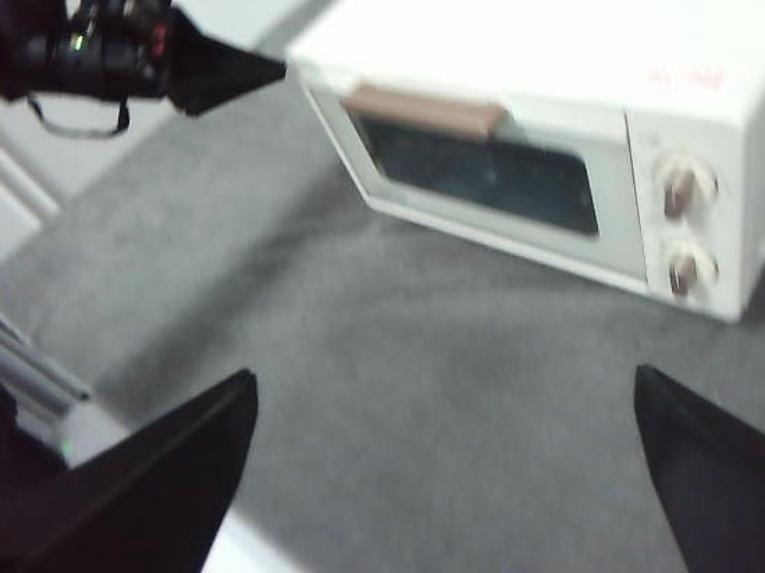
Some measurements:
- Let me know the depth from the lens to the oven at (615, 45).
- 39.0 cm
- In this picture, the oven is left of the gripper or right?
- right
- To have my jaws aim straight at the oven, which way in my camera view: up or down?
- up
